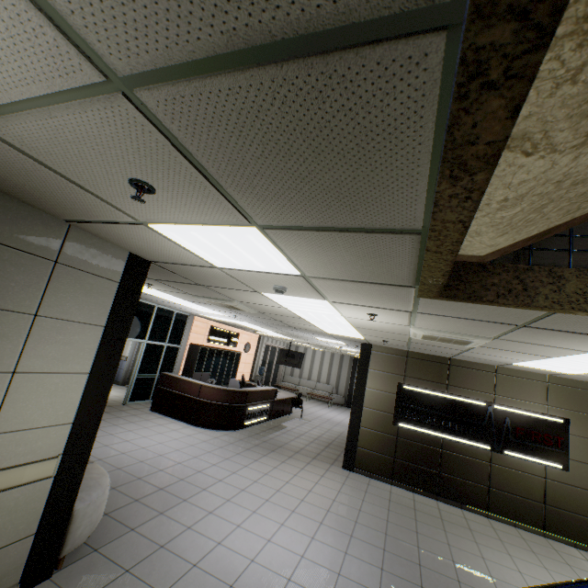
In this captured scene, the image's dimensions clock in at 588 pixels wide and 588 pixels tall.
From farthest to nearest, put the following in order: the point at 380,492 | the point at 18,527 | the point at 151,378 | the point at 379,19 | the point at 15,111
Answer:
the point at 151,378 → the point at 380,492 → the point at 18,527 → the point at 15,111 → the point at 379,19

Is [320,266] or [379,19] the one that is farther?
[320,266]

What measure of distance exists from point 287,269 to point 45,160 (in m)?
1.75

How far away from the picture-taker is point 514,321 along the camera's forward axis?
281cm

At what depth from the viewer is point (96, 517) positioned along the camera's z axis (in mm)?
3303

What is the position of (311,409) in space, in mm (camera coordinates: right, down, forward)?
(954, 6140, 15656)

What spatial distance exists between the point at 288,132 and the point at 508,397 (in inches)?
325

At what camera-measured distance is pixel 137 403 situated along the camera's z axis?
9680 millimetres

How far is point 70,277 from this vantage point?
2746 millimetres

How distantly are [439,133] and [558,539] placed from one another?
29.3 feet

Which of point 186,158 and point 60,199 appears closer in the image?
point 186,158

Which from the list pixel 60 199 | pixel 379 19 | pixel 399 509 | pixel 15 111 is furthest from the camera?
pixel 399 509

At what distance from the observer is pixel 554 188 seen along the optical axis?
146 centimetres

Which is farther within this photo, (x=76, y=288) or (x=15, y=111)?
(x=76, y=288)

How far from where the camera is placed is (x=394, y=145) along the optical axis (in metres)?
0.98

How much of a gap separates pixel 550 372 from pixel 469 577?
4269 millimetres

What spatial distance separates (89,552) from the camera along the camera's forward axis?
327 cm

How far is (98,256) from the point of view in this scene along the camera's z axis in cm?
297

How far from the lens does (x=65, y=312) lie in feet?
9.00

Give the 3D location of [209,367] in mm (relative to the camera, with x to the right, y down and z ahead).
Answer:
(-3487, 3030, 12195)

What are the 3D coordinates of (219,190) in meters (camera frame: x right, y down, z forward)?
(-0.39, -0.54, 1.54)

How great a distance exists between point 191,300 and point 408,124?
6.53 metres

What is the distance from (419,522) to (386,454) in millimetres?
1848
